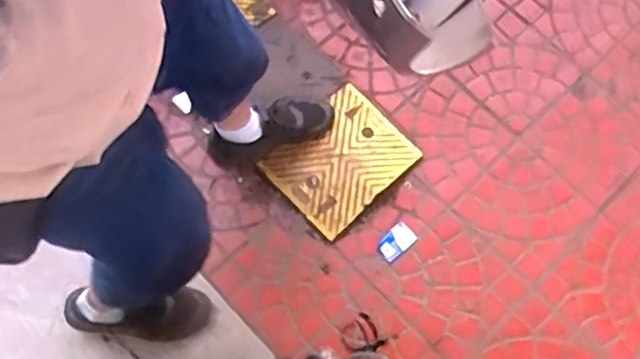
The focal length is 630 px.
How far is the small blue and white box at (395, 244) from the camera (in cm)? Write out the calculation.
Edge pixels: (381, 254), (411, 229)
Physical size ≈ 8.6 cm
Size in pixels = √((411 − 381)² + (254 − 229)²) = 39 px
Depth = focal length × physical size / size in pixels = 630 × 8.6 / 39 = 138.9 cm
